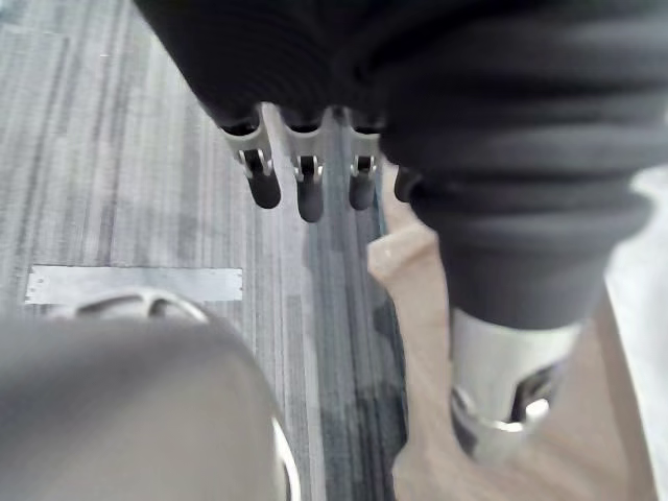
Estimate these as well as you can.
The camera sees the spot at <36, 100> at a depth of 52.6 cm.
Relative to the camera, the spot at <473, 290> sits at a depth of 7.0 cm.
The camera is separated from the spot at <36, 108> by 52.4 cm.
The estimated depth of the spot at <50, 87> from the camera is 54.0 cm.
The photo places the spot at <101, 207> at a depth of 52.4 cm.
The spot at <253, 209> lies at roughly 62.1 cm from the camera.
In the real scene, the spot at <434, 186> and the spot at <50, 87> are separated by 76.7 cm, point to point.
From where the picture was taken, the spot at <434, 186> is about 6.4 cm away.
